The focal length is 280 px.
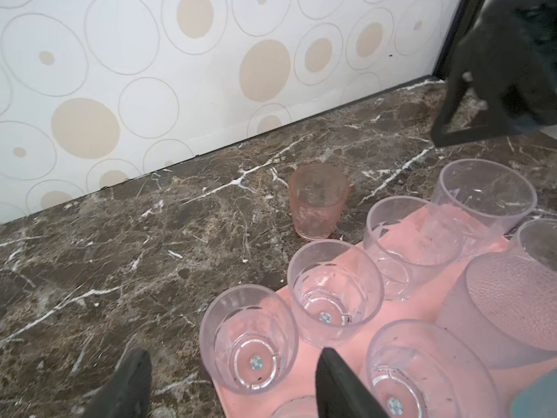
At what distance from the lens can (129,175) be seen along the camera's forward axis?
0.52m

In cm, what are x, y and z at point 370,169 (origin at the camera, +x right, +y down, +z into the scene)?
(14.7, -6.0, 49.5)

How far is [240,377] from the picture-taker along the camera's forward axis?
291 mm

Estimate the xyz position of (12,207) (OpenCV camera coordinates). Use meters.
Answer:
(-0.491, -0.003, 0.441)

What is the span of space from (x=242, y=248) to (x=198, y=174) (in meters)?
0.18

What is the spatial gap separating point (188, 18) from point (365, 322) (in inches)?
17.68

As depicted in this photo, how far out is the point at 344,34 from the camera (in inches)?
21.97

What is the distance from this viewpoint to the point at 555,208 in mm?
441

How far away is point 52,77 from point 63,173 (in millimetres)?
161

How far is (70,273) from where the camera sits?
0.37 m

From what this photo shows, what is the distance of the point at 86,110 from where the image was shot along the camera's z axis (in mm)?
414

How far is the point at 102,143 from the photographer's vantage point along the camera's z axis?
459 millimetres

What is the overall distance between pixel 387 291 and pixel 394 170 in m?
0.23

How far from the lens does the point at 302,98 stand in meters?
0.60

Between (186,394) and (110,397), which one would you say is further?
(186,394)

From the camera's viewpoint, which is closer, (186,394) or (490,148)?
(186,394)

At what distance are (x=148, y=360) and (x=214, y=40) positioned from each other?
0.48 metres

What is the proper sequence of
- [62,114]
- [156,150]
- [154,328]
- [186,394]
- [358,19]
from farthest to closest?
[358,19]
[156,150]
[62,114]
[154,328]
[186,394]

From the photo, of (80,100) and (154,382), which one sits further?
(80,100)

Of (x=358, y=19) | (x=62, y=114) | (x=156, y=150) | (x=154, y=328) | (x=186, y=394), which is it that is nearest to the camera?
(x=186, y=394)

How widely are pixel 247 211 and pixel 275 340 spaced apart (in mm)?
192

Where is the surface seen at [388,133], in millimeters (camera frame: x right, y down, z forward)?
(194, -129, 554)

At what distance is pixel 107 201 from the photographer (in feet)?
1.50
